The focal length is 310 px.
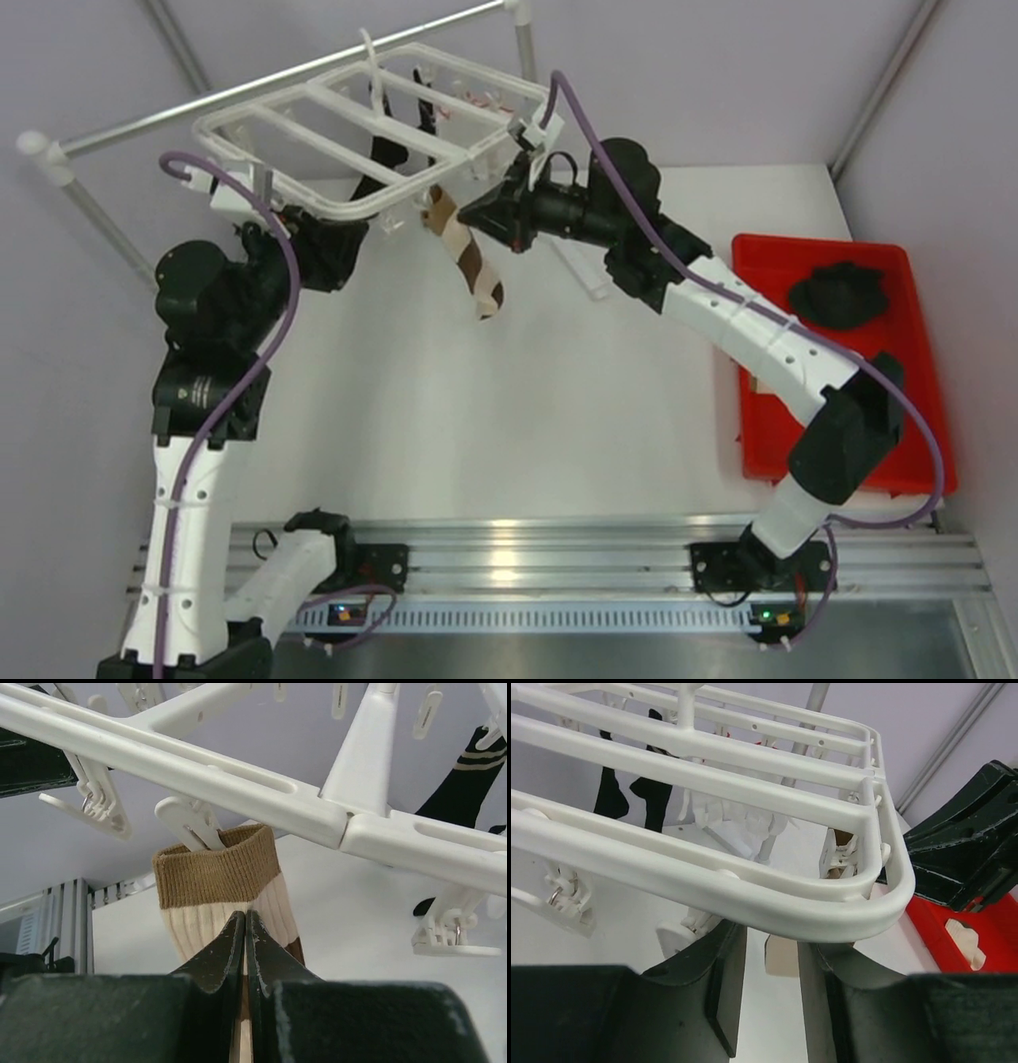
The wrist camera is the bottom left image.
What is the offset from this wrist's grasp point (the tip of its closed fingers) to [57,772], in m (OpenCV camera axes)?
(-0.103, -0.077, 0.018)

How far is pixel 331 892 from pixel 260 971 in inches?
20.99

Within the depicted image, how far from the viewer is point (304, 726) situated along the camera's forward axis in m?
0.641

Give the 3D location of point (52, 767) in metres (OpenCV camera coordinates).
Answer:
(-0.108, -0.059, 0.166)

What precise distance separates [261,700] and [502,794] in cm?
43.4

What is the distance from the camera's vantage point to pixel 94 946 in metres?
0.594

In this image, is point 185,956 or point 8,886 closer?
point 185,956

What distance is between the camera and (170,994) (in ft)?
0.107

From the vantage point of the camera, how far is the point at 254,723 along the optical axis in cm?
60.2

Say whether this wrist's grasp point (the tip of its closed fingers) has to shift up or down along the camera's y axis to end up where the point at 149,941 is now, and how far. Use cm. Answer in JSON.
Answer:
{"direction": "down", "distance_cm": 10.4}

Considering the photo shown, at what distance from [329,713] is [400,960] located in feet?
1.645

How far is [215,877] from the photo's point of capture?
0.482 ft

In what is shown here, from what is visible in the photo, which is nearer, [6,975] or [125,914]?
[6,975]

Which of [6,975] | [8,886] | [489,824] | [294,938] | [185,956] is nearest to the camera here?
[185,956]

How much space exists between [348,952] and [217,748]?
1.482 feet

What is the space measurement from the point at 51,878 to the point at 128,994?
79.7cm

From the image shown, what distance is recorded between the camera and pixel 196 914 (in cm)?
15.3

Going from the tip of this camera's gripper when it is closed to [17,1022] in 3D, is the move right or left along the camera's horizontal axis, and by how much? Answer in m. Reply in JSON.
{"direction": "left", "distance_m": 0.020}

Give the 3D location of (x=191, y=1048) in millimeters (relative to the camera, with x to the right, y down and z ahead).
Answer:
(-7, 19, 33)

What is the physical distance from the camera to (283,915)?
0.172m

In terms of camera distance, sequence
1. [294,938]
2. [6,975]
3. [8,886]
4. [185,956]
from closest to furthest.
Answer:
1. [185,956]
2. [294,938]
3. [6,975]
4. [8,886]

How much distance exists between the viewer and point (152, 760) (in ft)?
0.390

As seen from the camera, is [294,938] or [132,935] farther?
[132,935]

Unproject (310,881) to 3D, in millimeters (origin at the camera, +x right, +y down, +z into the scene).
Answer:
(112, 11, 615)

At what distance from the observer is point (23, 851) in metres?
0.628

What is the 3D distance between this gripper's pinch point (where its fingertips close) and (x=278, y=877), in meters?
0.029

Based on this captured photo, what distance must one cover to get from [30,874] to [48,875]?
3.4 cm
